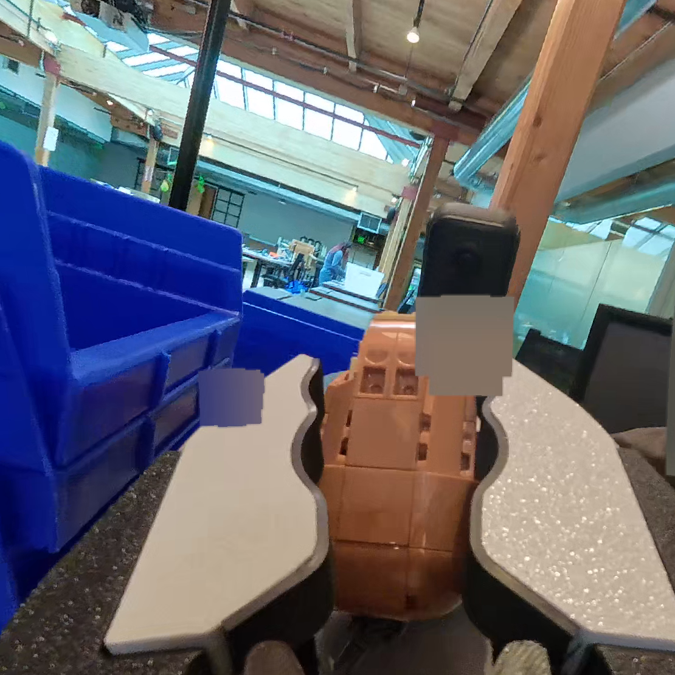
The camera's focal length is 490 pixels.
- How far off is the point at (344, 471) from whoever took this picture, in m? Digits only.
= 0.11
- Depth reading at the point at (528, 481), in m? Digits only.
= 0.08
- how far away is the point at (242, 347) from the camera in this shot
In m, please. Digits only.
= 0.79
- Along the viewing direction, how far away is the point at (356, 44), in m? Digits only.
= 5.42
